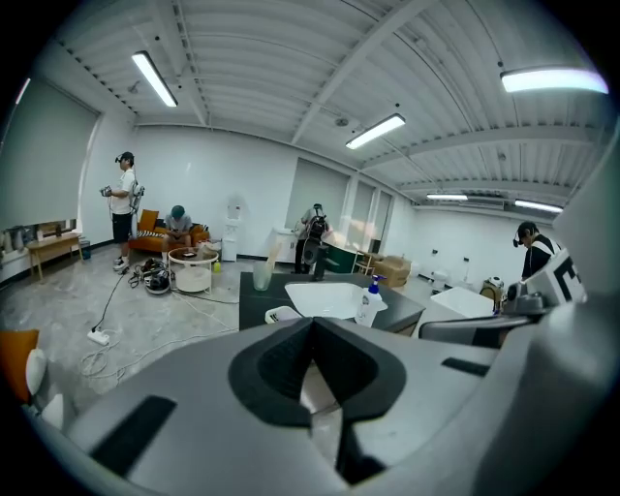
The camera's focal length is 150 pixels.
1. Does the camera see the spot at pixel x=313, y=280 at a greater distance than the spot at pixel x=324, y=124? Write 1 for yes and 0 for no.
0
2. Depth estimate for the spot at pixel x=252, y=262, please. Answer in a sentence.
Looking through the camera, the spot at pixel x=252, y=262 is about 2.83 m away.
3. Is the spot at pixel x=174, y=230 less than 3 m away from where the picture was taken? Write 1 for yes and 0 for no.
1
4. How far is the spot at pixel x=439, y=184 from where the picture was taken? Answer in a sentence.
The spot at pixel x=439, y=184 has a depth from the camera of 2.79 m.
